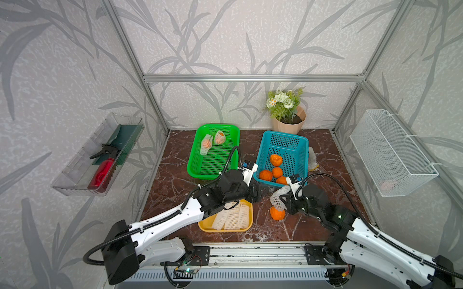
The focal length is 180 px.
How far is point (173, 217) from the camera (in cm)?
47.0
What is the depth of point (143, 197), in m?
0.970
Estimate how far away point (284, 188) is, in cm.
74.6
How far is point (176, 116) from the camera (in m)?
1.187
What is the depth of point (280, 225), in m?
0.833
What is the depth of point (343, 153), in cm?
115.7
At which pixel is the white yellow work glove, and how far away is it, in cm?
(313, 165), 104.0 cm
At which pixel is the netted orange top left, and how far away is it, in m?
(207, 141), 1.069 m
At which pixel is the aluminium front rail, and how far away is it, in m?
(220, 256), 0.761 m
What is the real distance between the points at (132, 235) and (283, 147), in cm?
88.2
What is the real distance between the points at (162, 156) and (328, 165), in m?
1.001
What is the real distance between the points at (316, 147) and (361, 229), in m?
0.680
